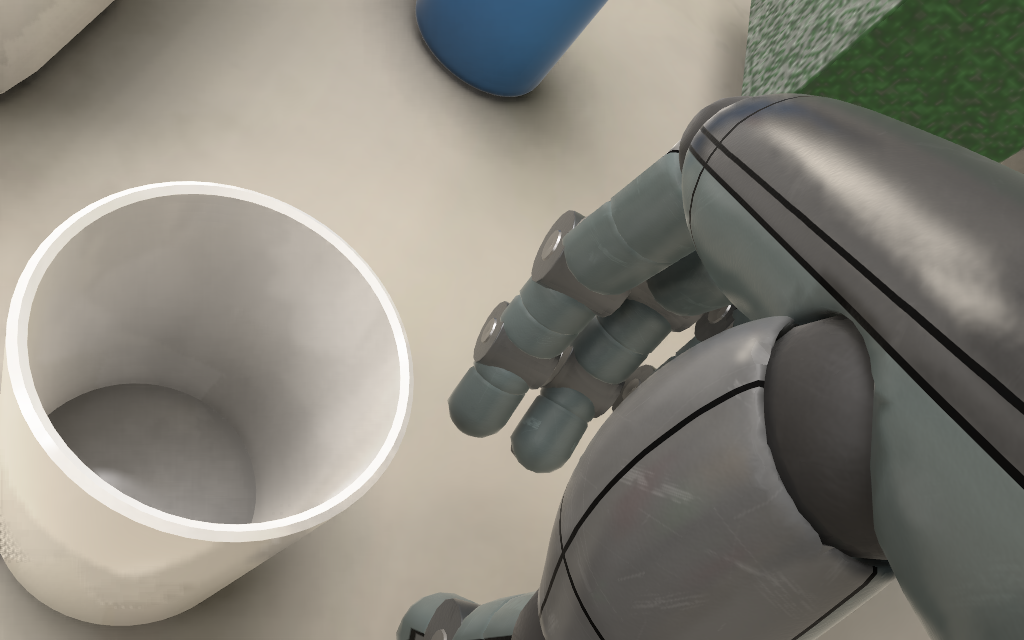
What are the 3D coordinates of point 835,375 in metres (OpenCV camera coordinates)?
(0.032, 0.006, 0.084)

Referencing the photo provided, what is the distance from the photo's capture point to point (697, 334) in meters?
0.209

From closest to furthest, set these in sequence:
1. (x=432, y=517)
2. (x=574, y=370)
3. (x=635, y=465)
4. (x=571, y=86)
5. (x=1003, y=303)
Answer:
(x=1003, y=303) → (x=635, y=465) → (x=574, y=370) → (x=432, y=517) → (x=571, y=86)

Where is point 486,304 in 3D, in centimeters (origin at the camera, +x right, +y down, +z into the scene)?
(-1.0, -0.6, 32.7)

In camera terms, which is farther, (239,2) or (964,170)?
(239,2)

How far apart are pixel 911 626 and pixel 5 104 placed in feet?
1.633

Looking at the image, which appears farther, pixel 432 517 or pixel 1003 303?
pixel 432 517

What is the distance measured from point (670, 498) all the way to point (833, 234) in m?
0.035

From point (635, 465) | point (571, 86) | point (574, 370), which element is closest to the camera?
point (635, 465)

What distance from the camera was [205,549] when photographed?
14.3 cm

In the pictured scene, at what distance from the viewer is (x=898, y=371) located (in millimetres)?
77

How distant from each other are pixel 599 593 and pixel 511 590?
0.182 metres

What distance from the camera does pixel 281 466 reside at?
0.728ft

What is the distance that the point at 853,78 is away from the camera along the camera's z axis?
0.350 m

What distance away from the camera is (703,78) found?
509 millimetres

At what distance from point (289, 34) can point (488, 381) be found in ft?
0.667

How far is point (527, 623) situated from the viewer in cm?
12.2

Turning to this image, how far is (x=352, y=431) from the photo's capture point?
188mm

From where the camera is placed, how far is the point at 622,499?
0.315 ft

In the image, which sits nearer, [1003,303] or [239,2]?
[1003,303]

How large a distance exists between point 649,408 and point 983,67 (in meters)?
0.313

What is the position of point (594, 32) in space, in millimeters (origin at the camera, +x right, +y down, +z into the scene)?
(46, -160, 466)
